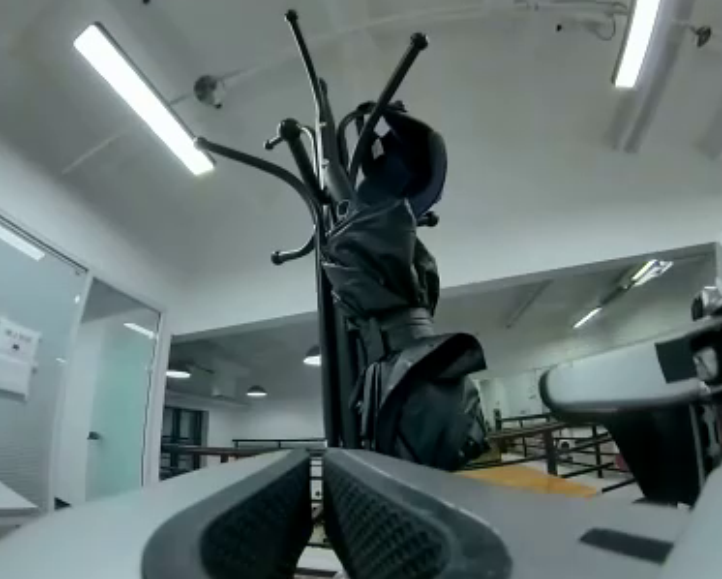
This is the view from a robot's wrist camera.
**What's the depth of the spot at [482, 250] in this frame? Reply in plain English.**
The range from the camera to the spot at [482, 250] is 284 centimeters.

**Which sits further from the lens, the spot at [463, 152] or the spot at [95, 361]? Reply in plain English.**
Between the spot at [95, 361] and the spot at [463, 152], the greater distance from the camera belongs to the spot at [463, 152].

**Determine the distance from the spot at [49, 320] to the spot at [469, 142]. Reply in plain English.**
The vector from the spot at [49, 320] to the spot at [469, 142] has a length of 443 centimeters.

**What is the depth value of the spot at [90, 134]? Reply in plain English.**
Relative to the camera, the spot at [90, 134] sits at a depth of 181 centimeters.

